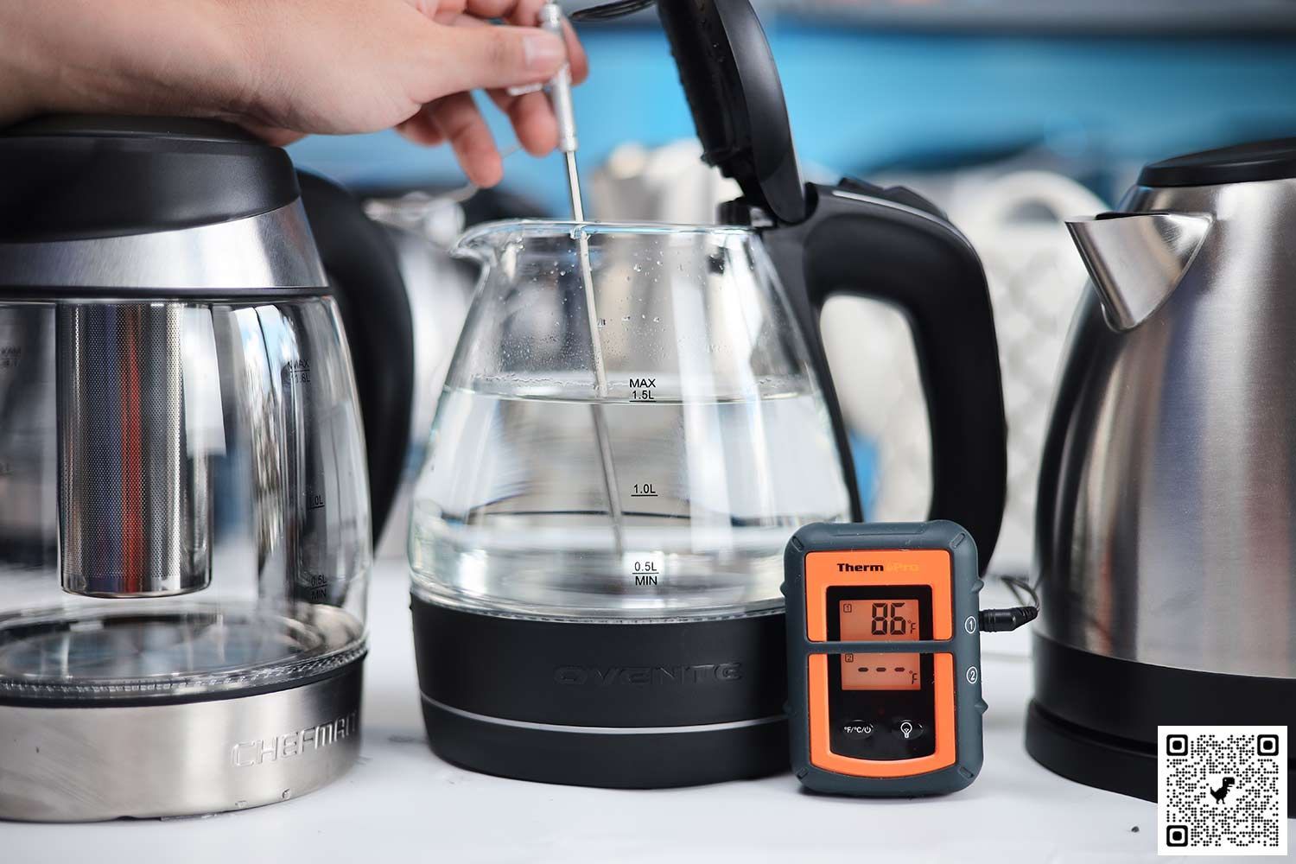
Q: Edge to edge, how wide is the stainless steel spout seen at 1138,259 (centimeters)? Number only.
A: 4.9
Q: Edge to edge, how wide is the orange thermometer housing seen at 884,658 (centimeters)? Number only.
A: 6.9
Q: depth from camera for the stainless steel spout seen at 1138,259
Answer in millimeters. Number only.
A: 686
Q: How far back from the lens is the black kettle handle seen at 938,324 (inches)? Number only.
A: 30.0
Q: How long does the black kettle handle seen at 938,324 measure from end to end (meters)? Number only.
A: 0.154
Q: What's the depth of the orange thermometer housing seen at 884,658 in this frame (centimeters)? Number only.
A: 68.8
